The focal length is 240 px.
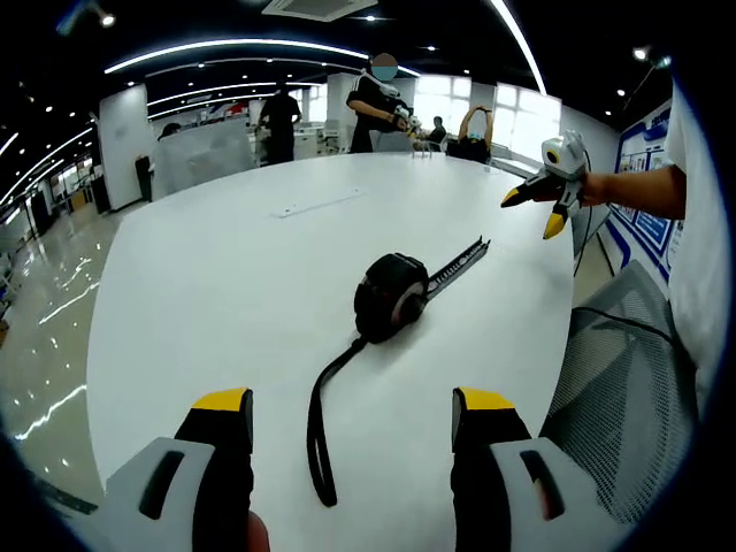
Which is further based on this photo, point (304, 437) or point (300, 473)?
point (304, 437)

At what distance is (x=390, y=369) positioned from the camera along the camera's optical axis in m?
0.235

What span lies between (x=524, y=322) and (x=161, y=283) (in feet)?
1.923

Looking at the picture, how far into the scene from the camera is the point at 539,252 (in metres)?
0.478

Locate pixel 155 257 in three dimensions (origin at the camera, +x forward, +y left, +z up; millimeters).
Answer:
(378, 440, 49)

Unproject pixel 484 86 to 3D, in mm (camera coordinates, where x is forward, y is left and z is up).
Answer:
(3757, -2822, 4473)

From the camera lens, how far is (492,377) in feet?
0.736

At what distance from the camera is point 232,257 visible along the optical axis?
38.0cm

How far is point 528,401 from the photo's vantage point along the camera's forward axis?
198 mm

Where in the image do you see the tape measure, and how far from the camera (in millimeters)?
(391, 296), 223 millimeters

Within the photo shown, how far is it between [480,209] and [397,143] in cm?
111.5

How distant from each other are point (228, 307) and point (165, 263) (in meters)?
0.230

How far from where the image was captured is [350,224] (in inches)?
19.55

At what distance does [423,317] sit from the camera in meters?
0.295

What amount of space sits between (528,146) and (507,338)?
5883 millimetres

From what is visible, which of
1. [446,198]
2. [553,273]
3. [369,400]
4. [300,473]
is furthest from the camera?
[446,198]

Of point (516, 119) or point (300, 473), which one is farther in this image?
point (516, 119)

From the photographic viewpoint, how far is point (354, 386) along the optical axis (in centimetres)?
21.7
